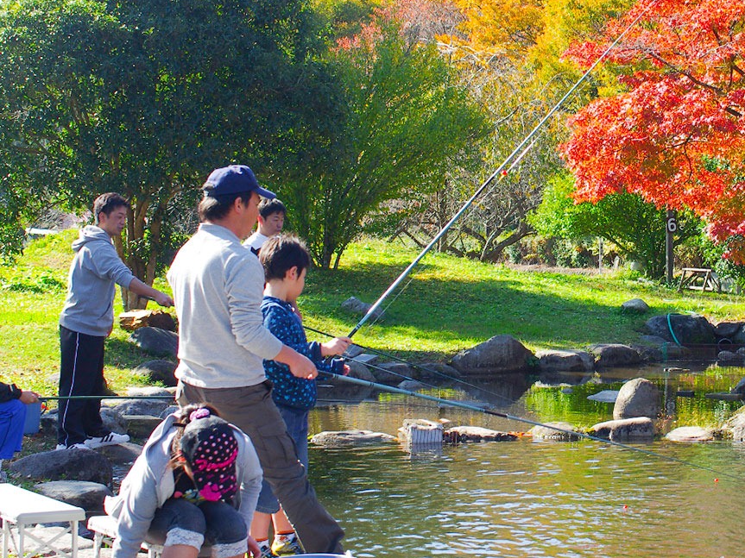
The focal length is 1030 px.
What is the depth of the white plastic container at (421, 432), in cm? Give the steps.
Edges: (398, 433), (444, 433)
Real size ≈ 39.8 cm
Size in pixels = 444 − 398 = 46 px
Depth = focal length × real size ÷ size in pixels = 1030 × 39.8 ÷ 46 = 891.2 cm
